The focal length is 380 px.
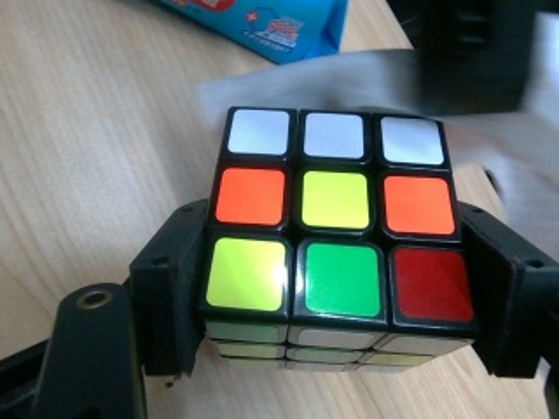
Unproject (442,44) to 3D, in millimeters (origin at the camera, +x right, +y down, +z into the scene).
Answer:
(32, -32, 73)

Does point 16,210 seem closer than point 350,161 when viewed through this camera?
No

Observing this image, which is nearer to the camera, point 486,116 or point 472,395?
point 486,116

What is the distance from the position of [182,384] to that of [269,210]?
0.091 metres

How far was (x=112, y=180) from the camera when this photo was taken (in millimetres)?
150

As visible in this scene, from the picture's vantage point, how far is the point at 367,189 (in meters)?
0.076

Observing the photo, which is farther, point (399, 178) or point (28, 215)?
point (28, 215)

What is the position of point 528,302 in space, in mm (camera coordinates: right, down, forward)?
(40, 15, 60)

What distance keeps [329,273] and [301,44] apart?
216mm

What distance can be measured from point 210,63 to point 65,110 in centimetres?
9.2

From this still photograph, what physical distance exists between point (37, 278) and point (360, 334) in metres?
0.106

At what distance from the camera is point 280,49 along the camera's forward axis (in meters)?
0.244

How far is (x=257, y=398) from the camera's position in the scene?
148mm

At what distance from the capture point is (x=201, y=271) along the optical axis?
0.232ft

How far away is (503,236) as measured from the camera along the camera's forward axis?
72 mm

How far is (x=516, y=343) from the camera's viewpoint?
6.2cm

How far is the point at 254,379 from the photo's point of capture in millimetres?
151

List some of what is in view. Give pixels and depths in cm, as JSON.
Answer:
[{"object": "cube", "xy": [334, 236], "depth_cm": 7.2}]
